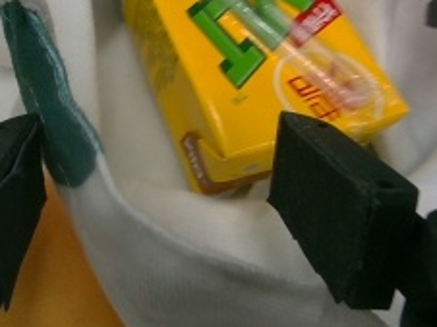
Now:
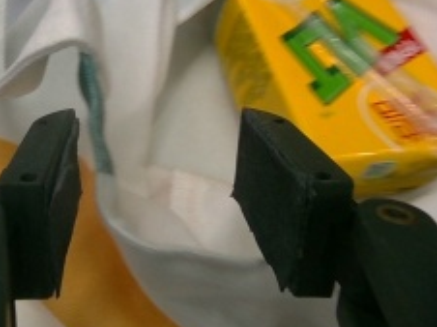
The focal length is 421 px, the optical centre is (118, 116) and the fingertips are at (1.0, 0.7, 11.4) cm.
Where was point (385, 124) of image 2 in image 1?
[301, 103]
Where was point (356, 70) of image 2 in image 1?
[270, 43]
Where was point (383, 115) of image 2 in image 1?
[300, 93]
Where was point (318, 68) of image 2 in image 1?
[229, 44]
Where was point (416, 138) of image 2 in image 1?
[334, 115]
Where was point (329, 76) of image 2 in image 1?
[242, 52]
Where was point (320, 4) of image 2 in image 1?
out of view
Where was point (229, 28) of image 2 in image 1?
[134, 2]
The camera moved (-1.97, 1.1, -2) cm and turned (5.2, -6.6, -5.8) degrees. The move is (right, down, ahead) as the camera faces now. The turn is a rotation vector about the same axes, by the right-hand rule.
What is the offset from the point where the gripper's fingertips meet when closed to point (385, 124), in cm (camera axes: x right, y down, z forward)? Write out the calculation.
Same point in image 1: (301, 103)
Lens distortion: small
Without the rotation = (301, 103) rotated by (-5.2, 6.6, 5.8) degrees = (361, 164)
Disparity in y = 164 - 124 = 40 px
Pixels from centre = 164 - 116 = 48 px
Depth = (focal length * move down - pixels from centre * move ahead) / disparity = (421 * 1.1 - 48 * (-2)) / 40 = (463.1 - (-96)) / 40 = 559.1 / 40 = 14.0 cm
Right of the camera = (x - centre x) * depth / focal length = (385 - 118) * 14.0 / 421 = 8.9 cm
Down from the camera = (y - centre y) * depth / focal length = (124 - 116) * 14.0 / 421 = 0.3 cm
From the fingertips = (right, down, depth) - fingertips = (8.9, 0.3, 14.0) - (1.0, 0.7, 11.4) = (7.9, -0.4, 2.6) cm
Between the fingers? no
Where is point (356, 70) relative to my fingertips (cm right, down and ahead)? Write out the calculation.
Same point in image 1: (270, 43)
Lens distortion: small
Without the rotation = (270, 43) rotated by (-5.2, 6.6, 5.8) degrees = (331, 98)
Disparity in y = 98 - 70 = 28 px
Pixels from centre = 98 - 116 = -18 px
Depth = (focal length * move down - pixels from centre * move ahead) / disparity = (421 * 1.1 - (-18) * (-2)) / 28 = (463.1 - 36) / 28 = 427.1 / 28 = 15.3 cm
Right of the camera = (x - centre x) * depth / focal length = (356 - 118) * 15.3 / 421 = 8.6 cm
Down from the camera = (y - centre y) * depth / focal length = (70 - 116) * 15.3 / 421 = -1.7 cm
From the fingertips = (right, down, depth) - fingertips = (8.6, -1.7, 15.3) - (1.0, 0.7, 11.4) = (7.6, -2.4, 3.9) cm
Between the fingers? no
